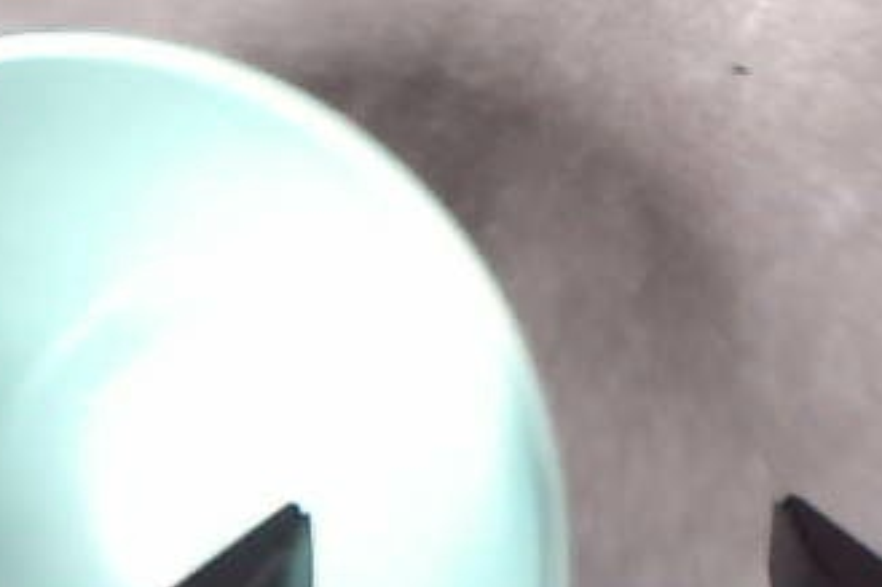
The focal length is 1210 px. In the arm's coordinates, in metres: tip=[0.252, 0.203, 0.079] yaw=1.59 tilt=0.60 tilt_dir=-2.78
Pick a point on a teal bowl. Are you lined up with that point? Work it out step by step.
Teal bowl: pixel (38, 309)
Going straight down, the gripper lands at: (559, 539)
Error right in the picture ~ -0.082 m
Error up in the picture ~ 0.031 m
Picture right, in the arm's axes = (cos(yaw), sin(yaw)) = (cos(1.59), sin(1.59)) = (-0.019, 1.000)
Picture up, in the arm's axes = (-sin(yaw), cos(yaw)) = (-1.000, -0.019)
Move = error right * picture right + error up * picture up = -0.082 * (-0.019, 1.000) + 0.031 * (-1.000, -0.019) = (-0.029, -0.083) m
New position = tip + move = (0.252, 0.203) + (-0.029, -0.083) = (0.223, 0.120) m
Length of the move = sqrt((-0.029)**2 + (-0.083)**2) = 0.088 m
Lined up (within 0.02 m)? 0.088 >= 0.02, so no
